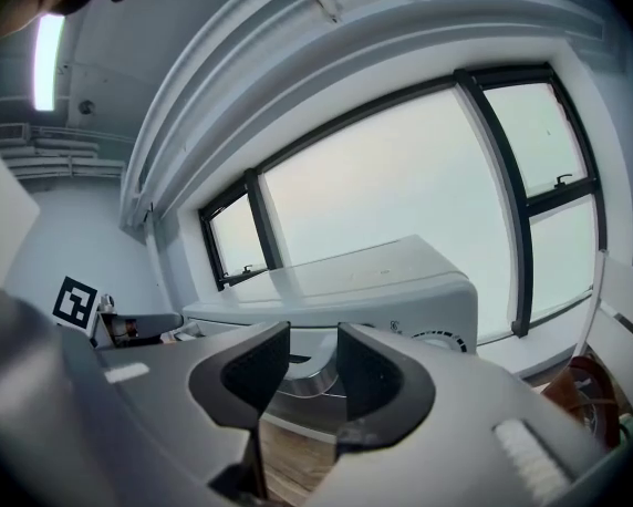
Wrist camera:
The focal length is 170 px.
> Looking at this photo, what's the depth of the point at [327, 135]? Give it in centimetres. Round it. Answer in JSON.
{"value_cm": 97}
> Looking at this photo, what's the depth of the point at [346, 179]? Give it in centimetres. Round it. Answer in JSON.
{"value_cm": 99}
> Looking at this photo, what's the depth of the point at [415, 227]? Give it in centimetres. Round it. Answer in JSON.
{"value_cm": 88}
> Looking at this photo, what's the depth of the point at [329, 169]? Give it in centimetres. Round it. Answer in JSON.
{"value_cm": 102}
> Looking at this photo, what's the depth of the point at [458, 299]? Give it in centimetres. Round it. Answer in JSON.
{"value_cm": 9}
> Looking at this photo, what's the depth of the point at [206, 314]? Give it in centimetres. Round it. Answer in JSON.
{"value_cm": 21}
